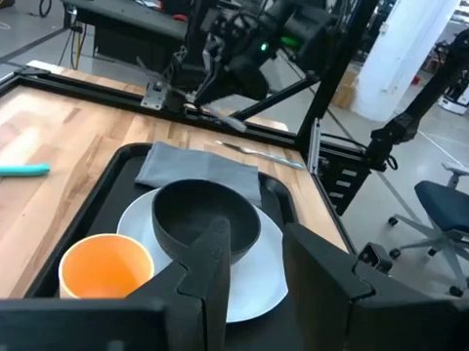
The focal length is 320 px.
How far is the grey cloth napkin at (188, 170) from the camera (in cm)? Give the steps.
True size ≈ 23.2 cm
Edge pixels: (144, 161), (259, 186)
Size in the image = sqrt((259 - 144)^2 + (186 - 161)^2) = 118 px
Depth = focal length * true size / size in the image = 320 * 23.2 / 118 = 62.9 cm
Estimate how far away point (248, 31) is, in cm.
44.4
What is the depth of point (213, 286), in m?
0.07
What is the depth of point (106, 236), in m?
0.33
